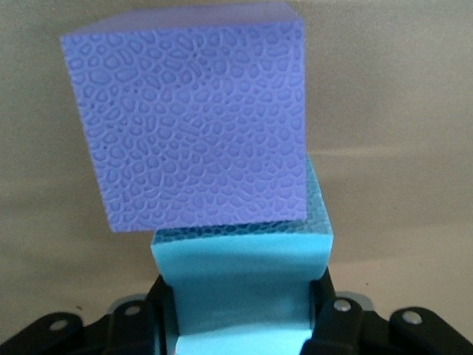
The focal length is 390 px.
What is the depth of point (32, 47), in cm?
15.2
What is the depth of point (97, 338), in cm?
10.9
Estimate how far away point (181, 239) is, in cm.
12.3
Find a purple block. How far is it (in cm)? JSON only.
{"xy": [189, 91], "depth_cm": 10.1}
